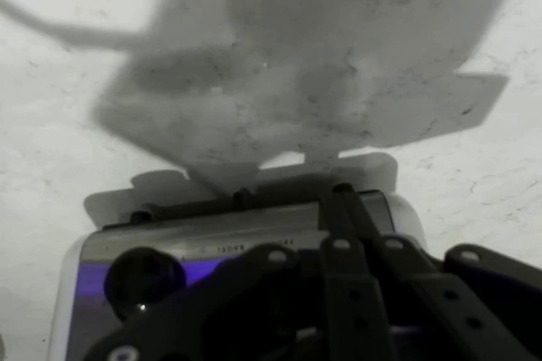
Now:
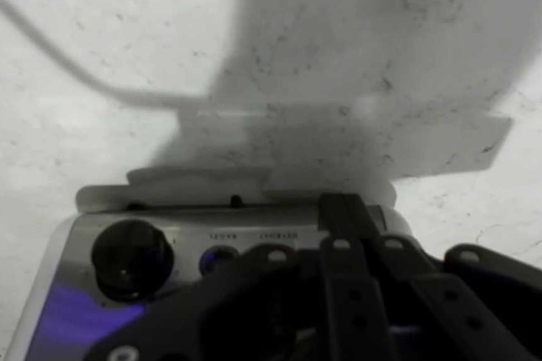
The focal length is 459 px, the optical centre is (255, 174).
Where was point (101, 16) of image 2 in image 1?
[49, 52]
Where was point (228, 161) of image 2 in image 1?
[209, 158]
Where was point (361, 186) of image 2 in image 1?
[345, 161]
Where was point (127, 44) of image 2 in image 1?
[83, 72]
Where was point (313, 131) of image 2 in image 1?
[286, 121]
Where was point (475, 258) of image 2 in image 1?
on the gripper
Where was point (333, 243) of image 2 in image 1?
on the gripper
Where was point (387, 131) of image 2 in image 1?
[360, 110]
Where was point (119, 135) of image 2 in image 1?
[98, 152]
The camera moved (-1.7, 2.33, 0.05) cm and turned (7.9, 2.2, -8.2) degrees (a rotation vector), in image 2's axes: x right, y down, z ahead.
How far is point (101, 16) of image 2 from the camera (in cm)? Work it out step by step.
Match in image 1: (49, 52)
Lens distortion: small
With the camera's turn undone = (49, 52) rotated by (-7.9, -2.2, 8.2) degrees = (49, 87)
Parallax in y = 87 - 16 = 71 px
Pixels from centre = 87 - 174 = -87 px
Depth = (focal length × move down - pixels from centre × move ahead) / parallax = (459 × 2.33 - (-87) × 0.05) / 71 = (1069.47 - (-4.35)) / 71 = 1073.82 / 71 = 15.1 cm
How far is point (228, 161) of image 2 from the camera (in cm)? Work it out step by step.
Match in image 1: (209, 158)
Lens distortion: small
With the camera's turn undone = (209, 158) rotated by (-7.9, -2.2, 8.2) degrees = (189, 214)
Parallax in y = 214 - 161 = 53 px
Pixels from centre = 214 - 174 = 40 px
Depth = (focal length × move down - pixels from centre × move ahead) / parallax = (459 × 2.33 - 40 × 0.05) / 53 = (1069.47 - 2) / 53 = 1067.47 / 53 = 20.1 cm
